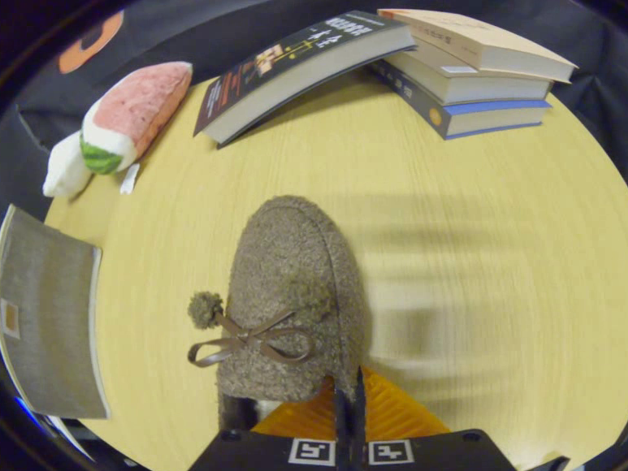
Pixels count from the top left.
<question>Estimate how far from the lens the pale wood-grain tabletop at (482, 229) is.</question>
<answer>7.0 inches</answer>
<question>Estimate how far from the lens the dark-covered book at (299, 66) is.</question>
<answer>8.2 inches</answer>
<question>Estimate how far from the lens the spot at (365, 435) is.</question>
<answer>2.5 inches</answer>
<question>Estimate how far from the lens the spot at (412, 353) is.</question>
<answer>5.6 inches</answer>
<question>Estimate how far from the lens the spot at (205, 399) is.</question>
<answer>5.9 inches</answer>
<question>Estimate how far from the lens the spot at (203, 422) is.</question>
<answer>5.5 inches</answer>
